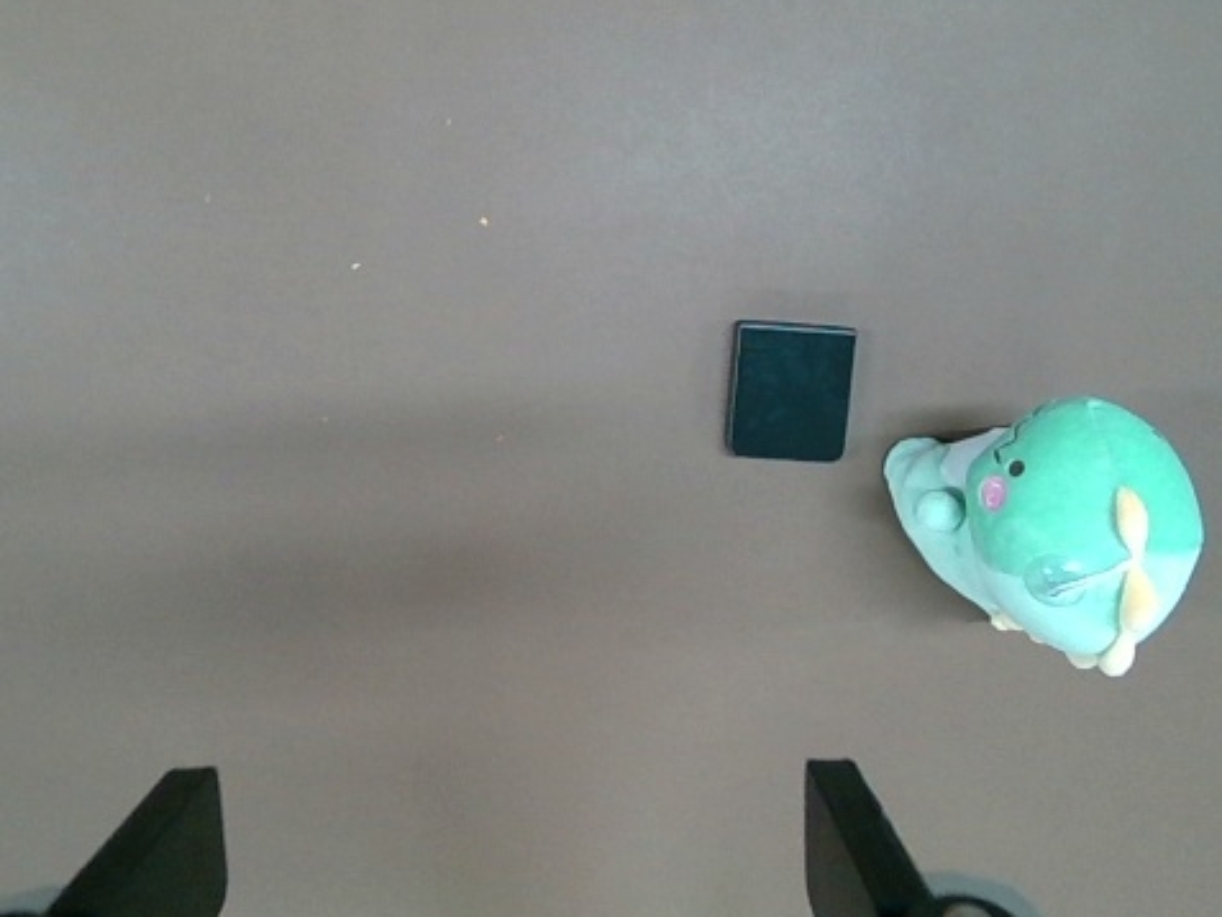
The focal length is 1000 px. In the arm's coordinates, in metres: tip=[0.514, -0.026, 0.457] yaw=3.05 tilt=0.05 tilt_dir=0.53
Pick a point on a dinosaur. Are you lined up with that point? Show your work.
Dinosaur: pixel (1049, 528)
Going straight down, the gripper lands at: (587, 408)
Offset right in the image ≈ 0.216 m
Offset up in the image ≈ -0.035 m
Image right, in the arm's axes = (cos(yaw), sin(yaw)) = (cos(3.05), sin(3.05)) = (-0.996, 0.091)
Image up, in the arm's axes = (-sin(yaw), cos(yaw)) = (-0.091, -0.996)
Move = offset right · image right + offset up · image up = 0.216 · (-0.996, 0.091) + (-0.035) · (-0.091, -0.996) = (-0.212, 0.055) m
New position = tip + move = (0.514, -0.026) + (-0.212, 0.055) = (0.302, 0.029) m
Distance to move = √((-0.212)² + 0.055²) = 0.219 m
Lined up (within 0.02 m)? 0.219 ≥ 0.02, so no
